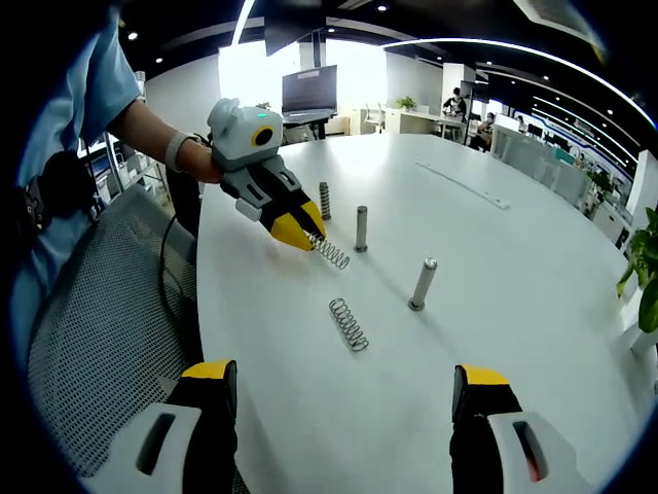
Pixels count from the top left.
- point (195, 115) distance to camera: 2594 mm.
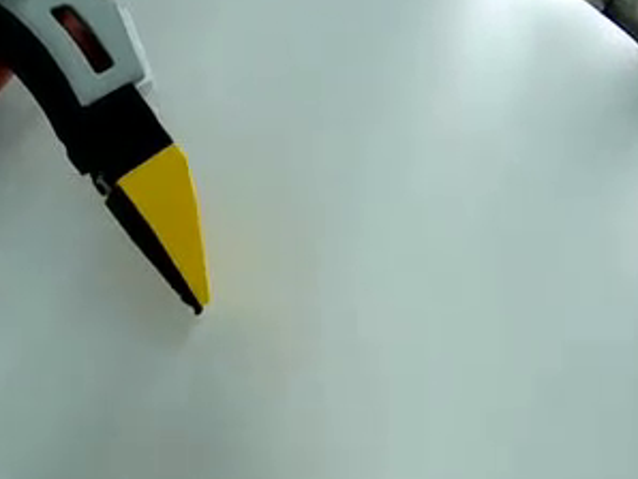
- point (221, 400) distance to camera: 137 mm.
